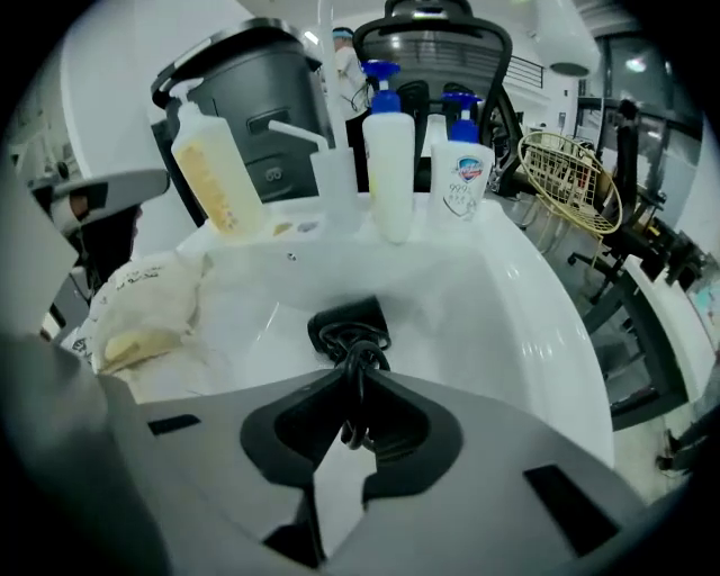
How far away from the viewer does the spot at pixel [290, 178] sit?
around 44.5 cm
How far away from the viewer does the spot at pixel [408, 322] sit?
around 26.7 cm
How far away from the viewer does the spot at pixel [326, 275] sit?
around 27.4 cm
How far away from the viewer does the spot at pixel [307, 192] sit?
around 48.0 cm
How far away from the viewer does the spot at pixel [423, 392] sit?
around 7.0 cm
